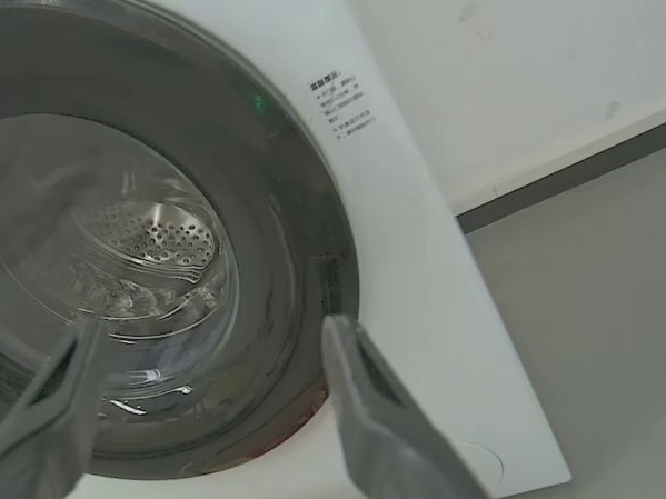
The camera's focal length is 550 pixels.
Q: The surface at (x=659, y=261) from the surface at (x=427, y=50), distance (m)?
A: 0.464 m
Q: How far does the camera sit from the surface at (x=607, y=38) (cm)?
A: 98.2 cm
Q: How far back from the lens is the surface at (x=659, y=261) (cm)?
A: 86.9 cm
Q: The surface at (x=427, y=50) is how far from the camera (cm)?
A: 97.4 cm
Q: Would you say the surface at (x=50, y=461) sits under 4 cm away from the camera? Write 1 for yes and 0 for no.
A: 0
